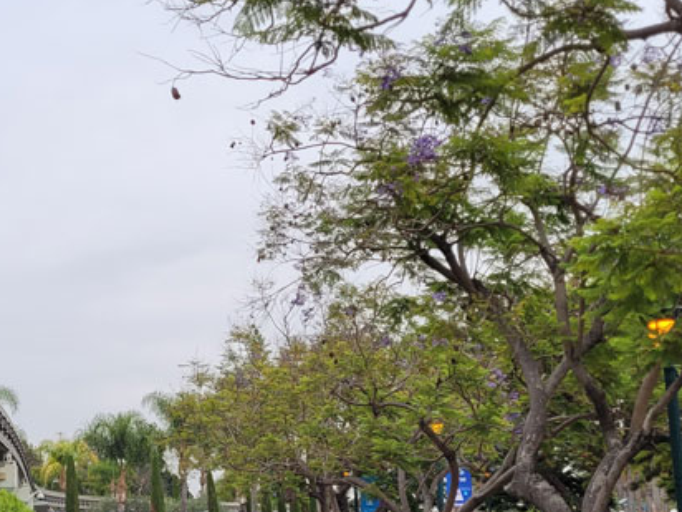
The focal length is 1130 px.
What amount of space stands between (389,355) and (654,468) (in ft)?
78.0

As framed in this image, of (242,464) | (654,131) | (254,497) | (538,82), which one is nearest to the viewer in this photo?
(654,131)

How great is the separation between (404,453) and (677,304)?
12.8 meters

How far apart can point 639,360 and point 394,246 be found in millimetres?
2580

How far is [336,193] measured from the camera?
39.1ft

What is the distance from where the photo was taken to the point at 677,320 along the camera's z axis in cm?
1009

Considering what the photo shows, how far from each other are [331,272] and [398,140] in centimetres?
239

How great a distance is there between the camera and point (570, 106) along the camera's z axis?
8.06 meters

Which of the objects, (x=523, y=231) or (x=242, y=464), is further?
(x=242, y=464)

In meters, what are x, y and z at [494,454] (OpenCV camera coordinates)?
(3.01, 3.98, 22.77)

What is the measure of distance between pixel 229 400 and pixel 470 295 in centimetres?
1863

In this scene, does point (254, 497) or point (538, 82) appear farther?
point (254, 497)

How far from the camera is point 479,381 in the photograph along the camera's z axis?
60.9 feet

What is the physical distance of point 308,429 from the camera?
2420 cm

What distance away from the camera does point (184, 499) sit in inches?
2886

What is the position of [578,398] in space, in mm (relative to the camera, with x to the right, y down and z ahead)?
(4871, 2985, 24006)

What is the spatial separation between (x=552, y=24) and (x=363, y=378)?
12923mm

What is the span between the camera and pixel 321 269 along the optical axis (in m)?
12.7

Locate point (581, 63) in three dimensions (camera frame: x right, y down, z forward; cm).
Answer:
(180, -144, 896)

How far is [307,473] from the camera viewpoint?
26.0 meters

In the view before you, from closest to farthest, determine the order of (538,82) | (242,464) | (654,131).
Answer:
(654,131)
(538,82)
(242,464)

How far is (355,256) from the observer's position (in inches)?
482
